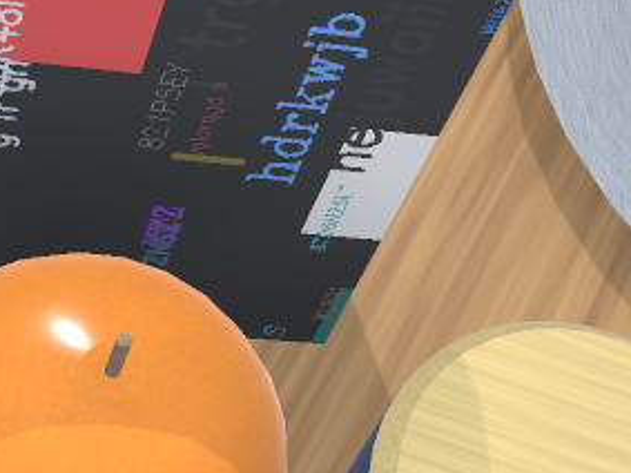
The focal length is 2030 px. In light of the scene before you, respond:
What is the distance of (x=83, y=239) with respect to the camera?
1.240 ft

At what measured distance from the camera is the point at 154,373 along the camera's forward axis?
1.073 feet

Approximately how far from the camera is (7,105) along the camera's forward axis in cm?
34.1

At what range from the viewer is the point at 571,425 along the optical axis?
1.254 feet

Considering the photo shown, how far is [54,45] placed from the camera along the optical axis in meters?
0.33

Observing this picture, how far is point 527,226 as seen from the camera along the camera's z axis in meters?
0.45

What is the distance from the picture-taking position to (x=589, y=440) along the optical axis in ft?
1.25

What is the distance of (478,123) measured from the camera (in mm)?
462

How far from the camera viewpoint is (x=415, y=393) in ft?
1.24
